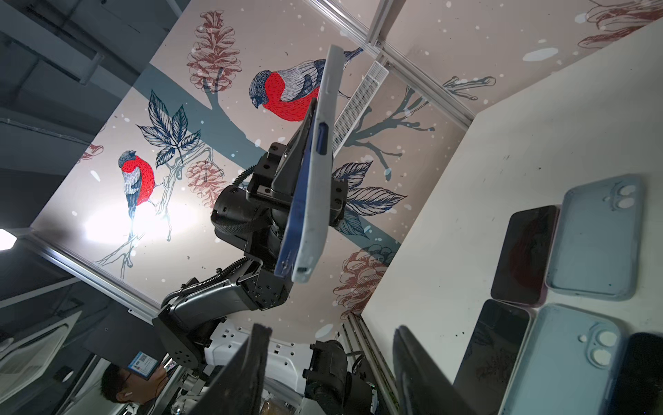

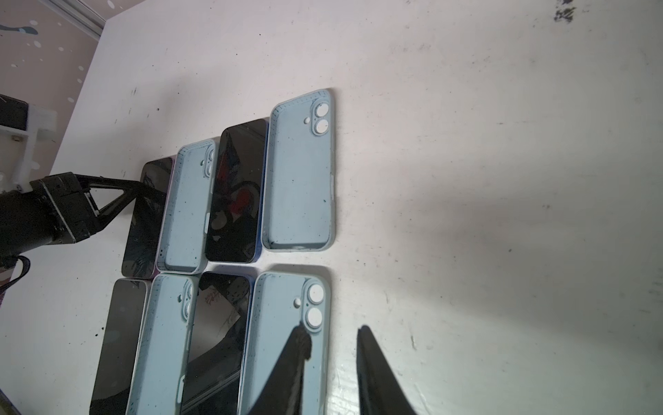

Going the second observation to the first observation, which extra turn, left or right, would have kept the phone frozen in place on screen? Right.
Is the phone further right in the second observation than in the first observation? No.
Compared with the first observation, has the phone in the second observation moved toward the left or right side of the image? Left.
